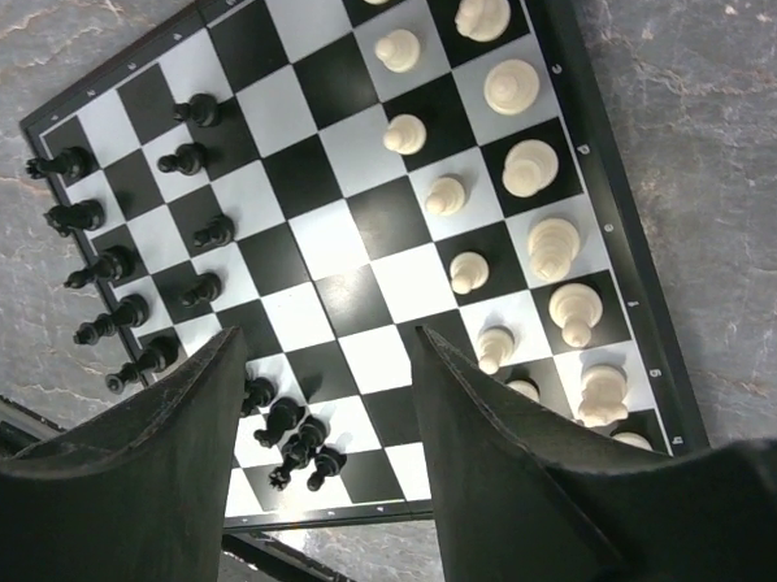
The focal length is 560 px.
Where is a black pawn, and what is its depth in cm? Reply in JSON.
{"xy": [196, 111], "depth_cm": 26.3}
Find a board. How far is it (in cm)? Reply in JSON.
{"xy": [330, 266], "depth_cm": 26.8}
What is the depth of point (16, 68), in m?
0.328
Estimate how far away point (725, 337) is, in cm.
22.6
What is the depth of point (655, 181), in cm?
21.9
